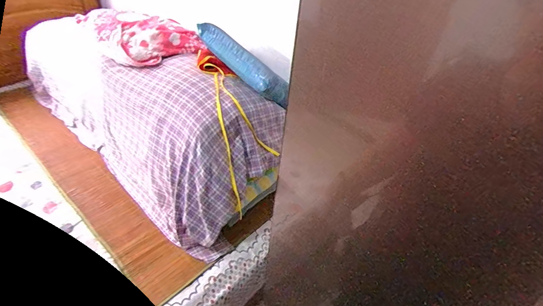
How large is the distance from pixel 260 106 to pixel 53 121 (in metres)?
1.069

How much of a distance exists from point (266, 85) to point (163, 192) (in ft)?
1.763

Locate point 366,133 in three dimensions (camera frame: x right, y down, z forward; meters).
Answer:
(0.439, -0.092, 1.490)

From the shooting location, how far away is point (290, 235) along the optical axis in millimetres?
1239

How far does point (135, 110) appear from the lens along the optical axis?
1.153 m

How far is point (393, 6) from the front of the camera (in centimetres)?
115.0

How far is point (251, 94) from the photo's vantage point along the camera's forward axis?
44.29 inches

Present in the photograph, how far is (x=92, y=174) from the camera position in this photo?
1363mm

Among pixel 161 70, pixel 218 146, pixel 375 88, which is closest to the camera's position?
pixel 218 146

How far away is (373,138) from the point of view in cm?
147.5

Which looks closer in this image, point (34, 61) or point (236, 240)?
point (236, 240)

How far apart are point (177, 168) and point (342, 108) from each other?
784 mm

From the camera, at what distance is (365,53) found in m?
1.313

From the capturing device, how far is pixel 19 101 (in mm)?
1487

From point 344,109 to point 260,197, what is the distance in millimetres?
570

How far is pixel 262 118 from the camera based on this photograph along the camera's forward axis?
1.156 meters

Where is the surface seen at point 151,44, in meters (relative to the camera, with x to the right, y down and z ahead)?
(-0.441, -0.397, 1.187)

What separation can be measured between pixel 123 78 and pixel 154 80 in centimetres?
13.1

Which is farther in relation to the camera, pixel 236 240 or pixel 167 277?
pixel 236 240

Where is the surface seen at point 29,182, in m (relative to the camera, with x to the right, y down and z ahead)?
(-0.934, 0.113, 1.248)

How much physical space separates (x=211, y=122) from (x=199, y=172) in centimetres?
16.9

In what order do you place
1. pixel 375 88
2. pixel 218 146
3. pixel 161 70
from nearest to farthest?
pixel 218 146 → pixel 161 70 → pixel 375 88

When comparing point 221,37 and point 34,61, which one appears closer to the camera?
point 221,37
